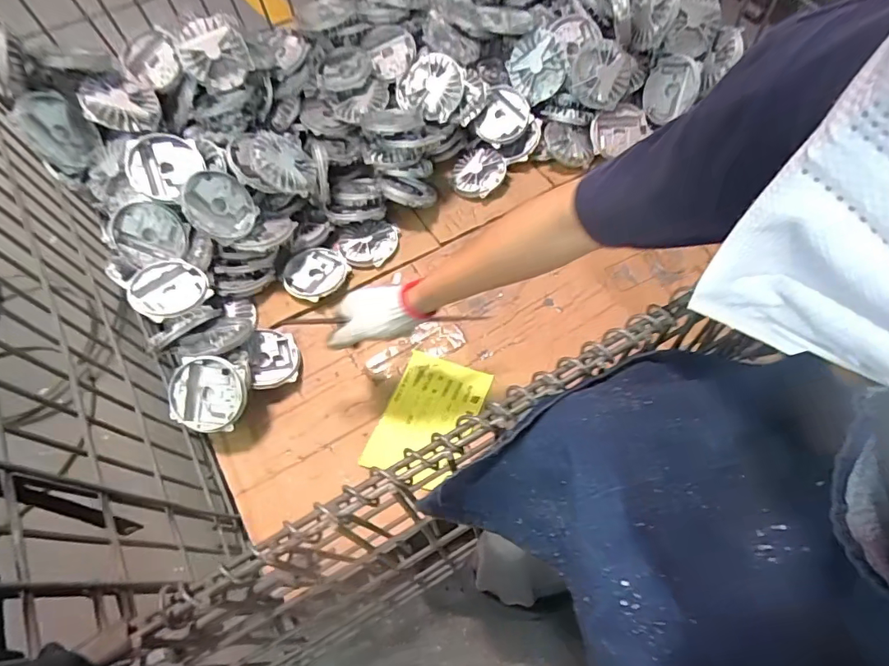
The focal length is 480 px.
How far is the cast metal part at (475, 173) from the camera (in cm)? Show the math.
Edges: (450, 173), (507, 173)
Actual size ≈ 10.7 cm
Size in the image = 507 − 450 = 57 px
Depth = focal length × actual size ÷ size in the image = 480 × 10.7 ÷ 57 = 90.1 cm
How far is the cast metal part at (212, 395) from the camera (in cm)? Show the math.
Edges: (167, 395), (248, 395)
Actual size ≈ 12.1 cm
Size in the image = 248 − 167 = 81 px
Depth = focal length × actual size ÷ size in the image = 480 × 12.1 ÷ 81 = 71.7 cm
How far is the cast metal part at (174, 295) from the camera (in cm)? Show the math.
Edges: (128, 303), (207, 275)
Actual size ≈ 13.5 cm
Size in the image = √((207 − 128)² + (303 − 275)²) = 84 px
Depth = focal length × actual size ÷ size in the image = 480 × 13.5 ÷ 84 = 77.1 cm
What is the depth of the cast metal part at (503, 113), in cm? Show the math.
Edges: (518, 93), (488, 144)
Actual size ≈ 11.2 cm
Size in the image = √((518 − 488)² + (144 − 93)²) = 59 px
Depth = focal length × actual size ÷ size in the image = 480 × 11.2 ÷ 59 = 91.1 cm
